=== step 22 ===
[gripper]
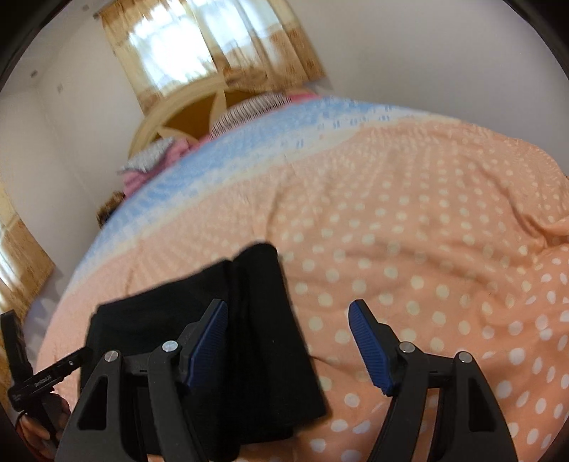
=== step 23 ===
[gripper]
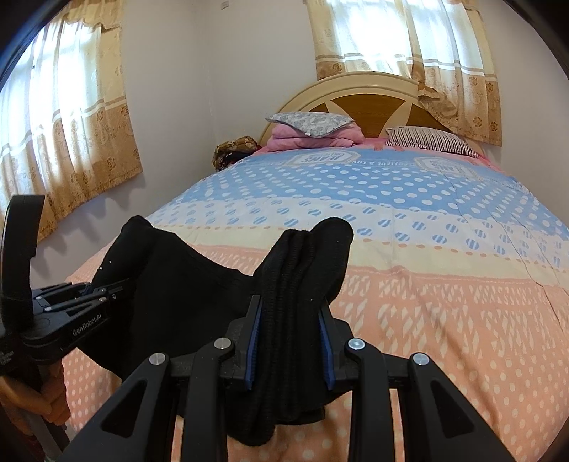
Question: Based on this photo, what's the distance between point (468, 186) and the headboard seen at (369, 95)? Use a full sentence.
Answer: The distance from point (468, 186) to the headboard seen at (369, 95) is 115.4 cm.

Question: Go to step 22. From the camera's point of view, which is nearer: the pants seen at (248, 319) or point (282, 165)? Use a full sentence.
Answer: Between the pants seen at (248, 319) and point (282, 165), the lens is nearest to the pants seen at (248, 319).

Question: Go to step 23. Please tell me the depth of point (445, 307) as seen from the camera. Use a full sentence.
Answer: Along the camera's viewing axis, point (445, 307) is 20.1 cm out.

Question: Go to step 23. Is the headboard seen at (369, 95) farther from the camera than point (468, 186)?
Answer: yes

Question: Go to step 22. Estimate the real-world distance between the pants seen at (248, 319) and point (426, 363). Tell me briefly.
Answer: Straight-line distance, the pants seen at (248, 319) to point (426, 363): 11.6 cm.

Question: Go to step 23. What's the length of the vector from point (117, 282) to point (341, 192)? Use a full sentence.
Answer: From point (117, 282) to point (341, 192) it is 51.1 cm.

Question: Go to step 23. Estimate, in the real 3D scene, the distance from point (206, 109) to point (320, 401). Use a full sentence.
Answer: The straight-line distance between point (206, 109) and point (320, 401) is 228.1 cm.

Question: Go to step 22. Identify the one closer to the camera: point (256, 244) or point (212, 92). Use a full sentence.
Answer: Weighing point (256, 244) against point (212, 92) for camera distance, the nearer is point (256, 244).

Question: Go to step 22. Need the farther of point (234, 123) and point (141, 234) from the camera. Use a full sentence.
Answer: Of point (234, 123) and point (141, 234), the one with the larger depth is point (234, 123).

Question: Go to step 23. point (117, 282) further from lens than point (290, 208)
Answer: no

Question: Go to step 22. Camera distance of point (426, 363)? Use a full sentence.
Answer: The distance from the camera to point (426, 363) is 5.7 cm.

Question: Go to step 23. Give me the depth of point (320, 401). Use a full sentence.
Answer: Seen from the camera, point (320, 401) lies at a depth of 7.3 cm.

